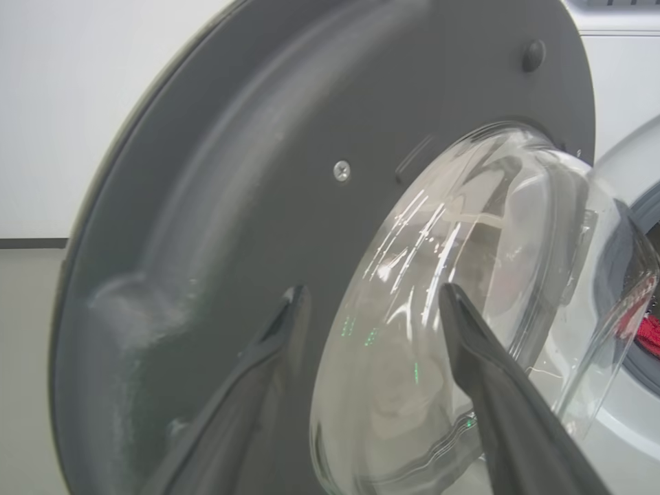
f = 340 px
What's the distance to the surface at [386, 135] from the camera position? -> roughly 4.6 in
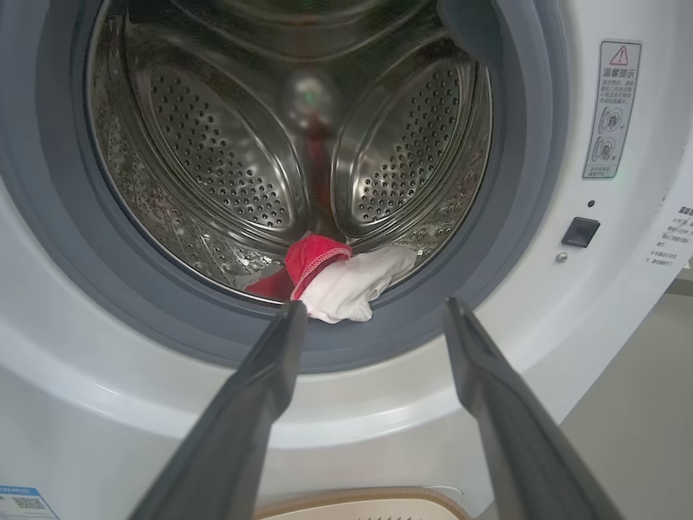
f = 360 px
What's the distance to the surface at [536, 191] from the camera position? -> roughly 8.6 in
